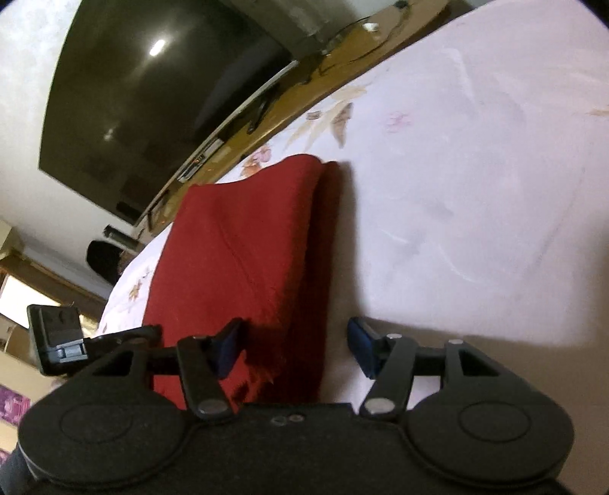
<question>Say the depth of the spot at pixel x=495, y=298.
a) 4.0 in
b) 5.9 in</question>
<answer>a) 4.0 in</answer>
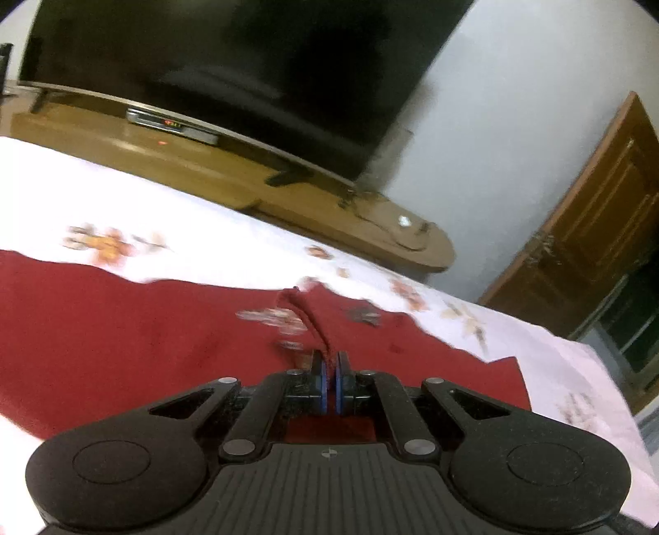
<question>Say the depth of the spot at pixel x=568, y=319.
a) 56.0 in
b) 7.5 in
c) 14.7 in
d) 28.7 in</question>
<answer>a) 56.0 in</answer>
